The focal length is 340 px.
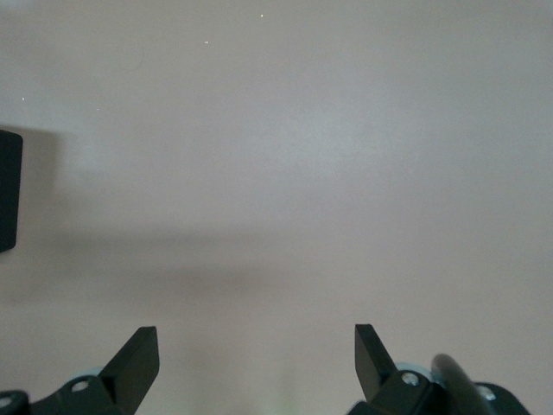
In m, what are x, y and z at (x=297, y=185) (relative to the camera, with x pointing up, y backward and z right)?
(0.045, -0.649, 0.037)

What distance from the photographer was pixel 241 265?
660mm

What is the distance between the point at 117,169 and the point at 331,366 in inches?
22.82

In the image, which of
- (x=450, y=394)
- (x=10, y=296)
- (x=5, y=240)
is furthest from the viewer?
(x=10, y=296)

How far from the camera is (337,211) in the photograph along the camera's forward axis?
65.4 centimetres

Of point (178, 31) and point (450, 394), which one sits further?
point (178, 31)

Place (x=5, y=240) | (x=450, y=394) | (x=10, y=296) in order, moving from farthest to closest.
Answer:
(x=10, y=296), (x=5, y=240), (x=450, y=394)

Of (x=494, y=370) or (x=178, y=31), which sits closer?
(x=178, y=31)

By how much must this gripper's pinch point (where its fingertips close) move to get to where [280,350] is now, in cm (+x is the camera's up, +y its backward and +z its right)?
(-22.8, -51.3, 1.4)

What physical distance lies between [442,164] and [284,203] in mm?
317

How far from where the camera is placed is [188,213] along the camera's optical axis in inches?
25.62

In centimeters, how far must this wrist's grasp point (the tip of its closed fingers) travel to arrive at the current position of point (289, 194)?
49.5

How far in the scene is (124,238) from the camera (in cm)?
65.3

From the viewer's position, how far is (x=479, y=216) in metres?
0.66

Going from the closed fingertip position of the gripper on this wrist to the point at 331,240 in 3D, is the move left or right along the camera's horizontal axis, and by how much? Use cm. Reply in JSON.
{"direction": "right", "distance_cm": 11.4}

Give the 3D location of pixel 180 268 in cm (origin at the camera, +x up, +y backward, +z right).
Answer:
(-11.8, -65.9, -19.5)

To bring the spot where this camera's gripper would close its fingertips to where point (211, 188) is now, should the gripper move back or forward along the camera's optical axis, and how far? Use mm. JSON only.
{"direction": "forward", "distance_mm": 483}

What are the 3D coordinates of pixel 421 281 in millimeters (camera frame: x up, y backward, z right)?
(-145, -667, 285)

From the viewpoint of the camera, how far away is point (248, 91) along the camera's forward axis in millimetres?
632

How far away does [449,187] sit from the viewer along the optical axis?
652mm

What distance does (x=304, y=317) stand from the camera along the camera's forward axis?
671 mm

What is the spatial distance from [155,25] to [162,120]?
6.91 inches

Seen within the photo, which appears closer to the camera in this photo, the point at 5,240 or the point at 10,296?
the point at 5,240

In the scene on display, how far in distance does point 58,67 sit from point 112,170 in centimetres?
21.5

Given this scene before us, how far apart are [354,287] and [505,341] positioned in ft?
1.09

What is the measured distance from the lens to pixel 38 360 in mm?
671

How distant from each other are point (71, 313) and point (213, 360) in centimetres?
30.0
